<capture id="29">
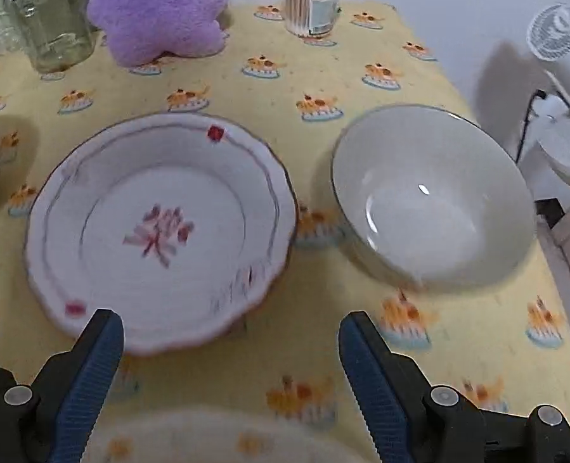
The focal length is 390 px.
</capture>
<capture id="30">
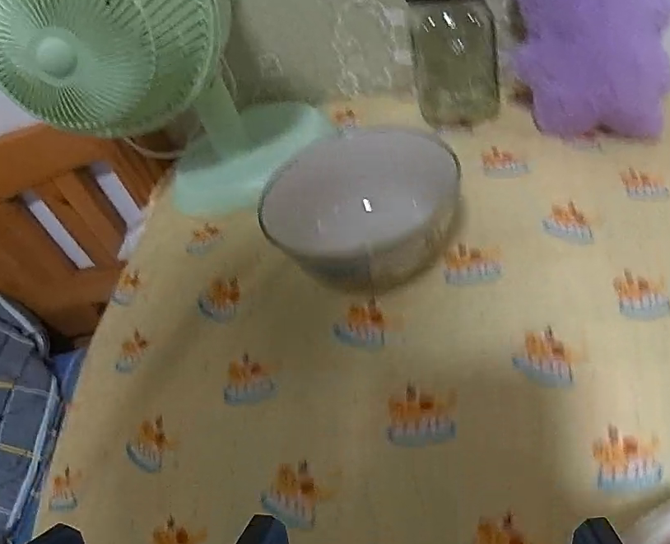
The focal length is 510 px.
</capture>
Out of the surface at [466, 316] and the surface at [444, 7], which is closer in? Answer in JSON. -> {"result": "surface at [466, 316]"}
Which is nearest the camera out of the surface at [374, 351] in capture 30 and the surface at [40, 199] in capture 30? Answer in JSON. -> {"result": "surface at [374, 351] in capture 30"}
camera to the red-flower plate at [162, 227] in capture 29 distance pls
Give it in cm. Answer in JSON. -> {"result_cm": 25.5}
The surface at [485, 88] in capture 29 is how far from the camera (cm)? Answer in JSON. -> {"result_cm": 61.7}
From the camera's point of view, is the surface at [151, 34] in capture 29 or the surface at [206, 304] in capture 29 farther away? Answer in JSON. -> {"result": "surface at [151, 34] in capture 29"}
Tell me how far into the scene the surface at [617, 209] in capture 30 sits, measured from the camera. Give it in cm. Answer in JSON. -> {"result_cm": 33.6}
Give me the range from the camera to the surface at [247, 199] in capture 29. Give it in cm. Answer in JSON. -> {"result_cm": 25.8}
